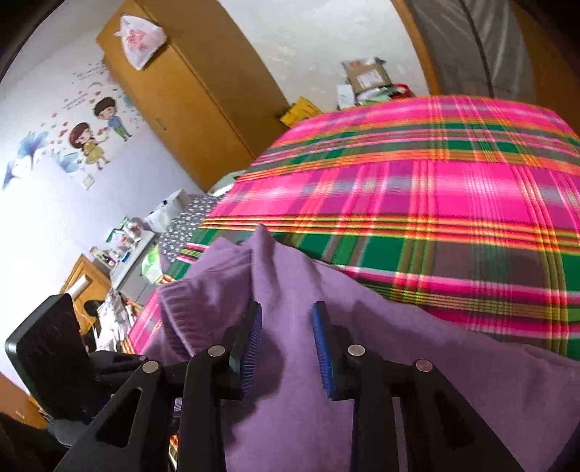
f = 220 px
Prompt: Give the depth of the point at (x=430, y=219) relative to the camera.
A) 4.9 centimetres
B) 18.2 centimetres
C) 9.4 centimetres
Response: B

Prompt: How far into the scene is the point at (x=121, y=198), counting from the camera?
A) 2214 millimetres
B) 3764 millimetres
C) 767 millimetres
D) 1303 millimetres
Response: D

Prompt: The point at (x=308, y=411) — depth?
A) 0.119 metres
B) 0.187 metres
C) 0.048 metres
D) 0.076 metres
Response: A

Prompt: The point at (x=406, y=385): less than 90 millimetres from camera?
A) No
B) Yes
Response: B

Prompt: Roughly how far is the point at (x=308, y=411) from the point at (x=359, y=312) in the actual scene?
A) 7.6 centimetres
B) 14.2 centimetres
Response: A

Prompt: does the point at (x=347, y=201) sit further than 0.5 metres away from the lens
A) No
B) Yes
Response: A

